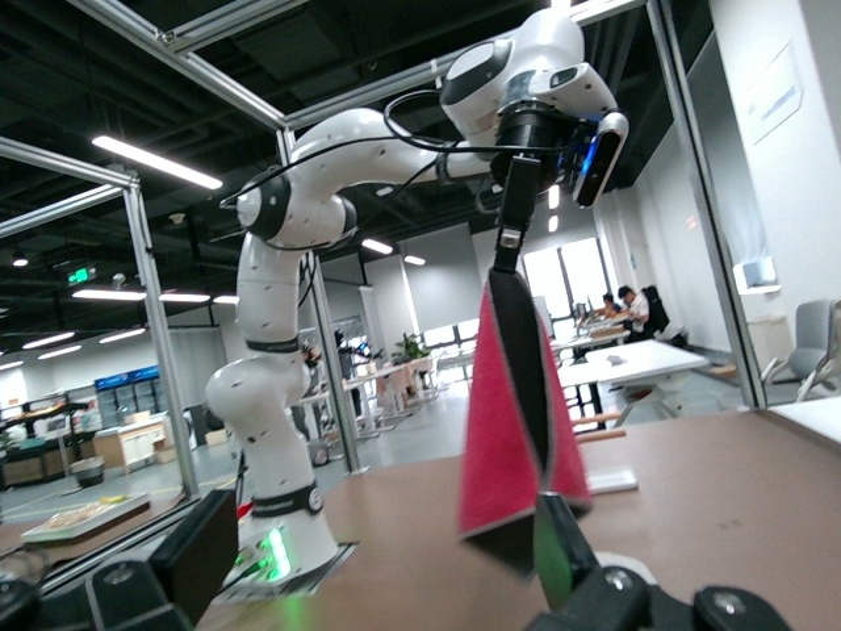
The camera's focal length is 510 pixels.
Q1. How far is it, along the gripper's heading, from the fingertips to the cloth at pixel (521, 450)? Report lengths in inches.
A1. I'd say 10.6 inches.

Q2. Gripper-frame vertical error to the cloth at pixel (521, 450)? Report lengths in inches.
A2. It's 3.4 inches down in the gripper's frame.

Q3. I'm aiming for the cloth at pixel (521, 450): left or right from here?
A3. From what I can see, right.

